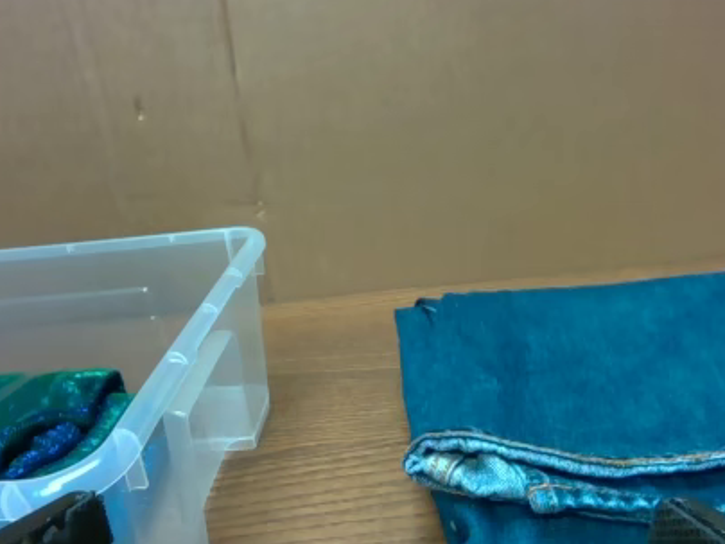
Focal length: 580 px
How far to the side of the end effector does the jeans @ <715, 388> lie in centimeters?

Right 19.3 centimeters

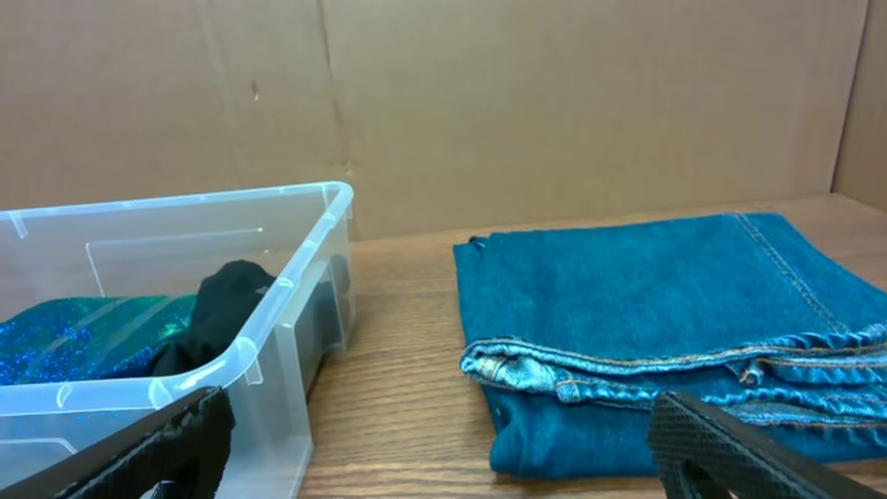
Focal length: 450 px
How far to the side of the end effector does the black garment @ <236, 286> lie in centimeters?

Left 18.1 centimeters

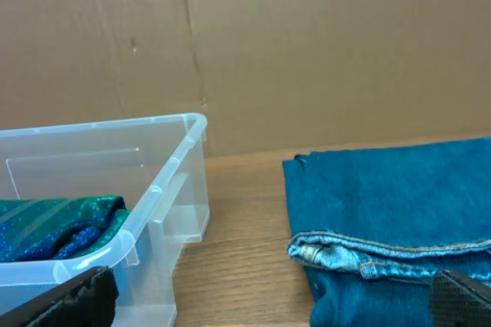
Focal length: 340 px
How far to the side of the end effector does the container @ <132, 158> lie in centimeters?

Left 18.8 centimeters

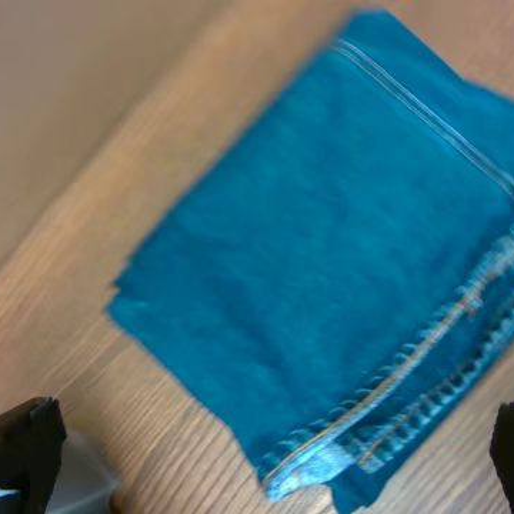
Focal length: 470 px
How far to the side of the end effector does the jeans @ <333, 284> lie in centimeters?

Right 3.8 centimeters

